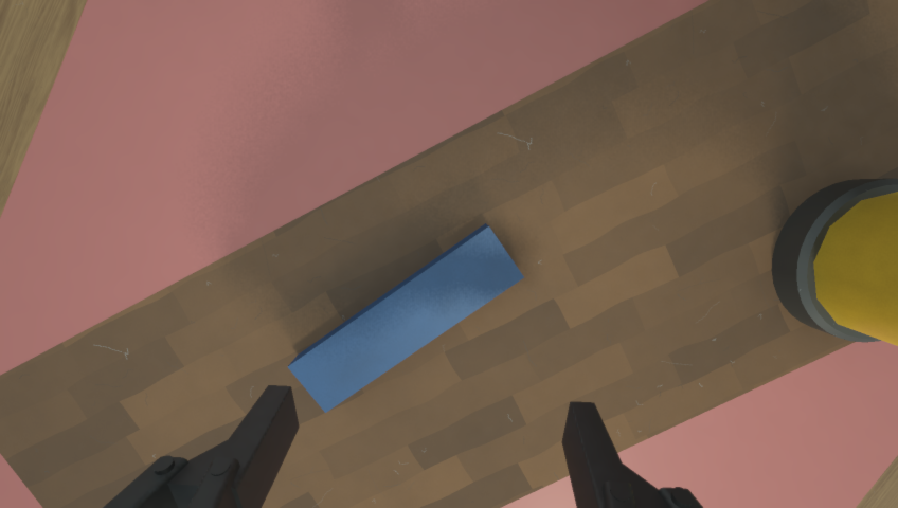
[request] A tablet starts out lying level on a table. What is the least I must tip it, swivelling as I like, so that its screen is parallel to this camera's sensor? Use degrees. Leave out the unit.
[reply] 10
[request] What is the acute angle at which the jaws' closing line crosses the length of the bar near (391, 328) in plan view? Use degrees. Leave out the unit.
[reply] 37
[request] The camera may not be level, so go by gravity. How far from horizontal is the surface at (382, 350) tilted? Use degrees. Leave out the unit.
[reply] 0
